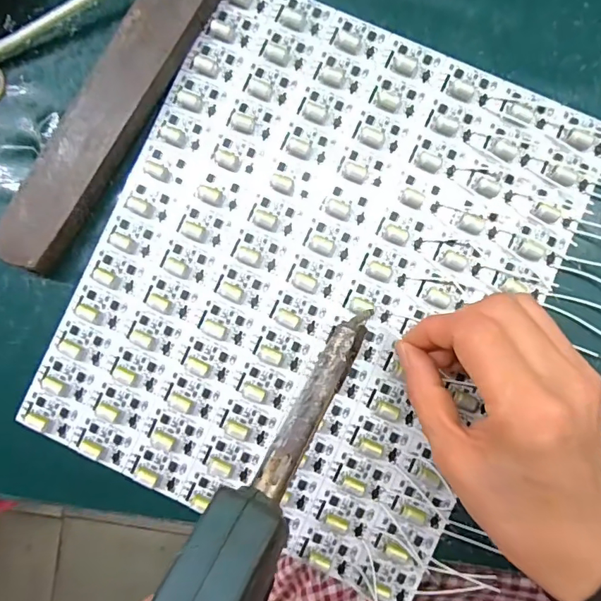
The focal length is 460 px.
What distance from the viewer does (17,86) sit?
11.06 inches

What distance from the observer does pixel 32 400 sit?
0.893 ft

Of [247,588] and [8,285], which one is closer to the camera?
[247,588]

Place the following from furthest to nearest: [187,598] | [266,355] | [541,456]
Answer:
1. [266,355]
2. [541,456]
3. [187,598]

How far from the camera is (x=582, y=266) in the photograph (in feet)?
0.819

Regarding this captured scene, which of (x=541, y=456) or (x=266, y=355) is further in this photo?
(x=266, y=355)

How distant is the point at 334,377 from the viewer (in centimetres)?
20.1

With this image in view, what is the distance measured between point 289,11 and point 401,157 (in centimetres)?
10.7

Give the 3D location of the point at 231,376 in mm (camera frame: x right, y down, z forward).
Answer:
(-39, 43, 264)

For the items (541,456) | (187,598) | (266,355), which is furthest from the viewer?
(266,355)

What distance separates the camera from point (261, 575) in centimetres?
15.7

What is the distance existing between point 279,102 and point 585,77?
0.570 ft

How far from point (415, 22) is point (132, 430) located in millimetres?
283

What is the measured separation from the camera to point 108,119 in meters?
0.258

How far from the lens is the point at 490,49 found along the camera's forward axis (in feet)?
0.849

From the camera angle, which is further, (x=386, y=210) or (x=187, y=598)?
(x=386, y=210)

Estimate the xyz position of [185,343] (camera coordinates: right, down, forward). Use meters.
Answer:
(-0.065, 0.024, 0.266)

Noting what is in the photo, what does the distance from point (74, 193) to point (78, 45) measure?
9.5cm

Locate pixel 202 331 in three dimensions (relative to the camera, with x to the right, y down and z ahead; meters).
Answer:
(-0.055, 0.017, 0.265)

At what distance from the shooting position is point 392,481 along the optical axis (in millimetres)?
256

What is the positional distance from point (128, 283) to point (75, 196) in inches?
2.15

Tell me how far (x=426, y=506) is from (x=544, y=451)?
10.2 centimetres

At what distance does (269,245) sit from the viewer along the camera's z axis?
26.3 cm
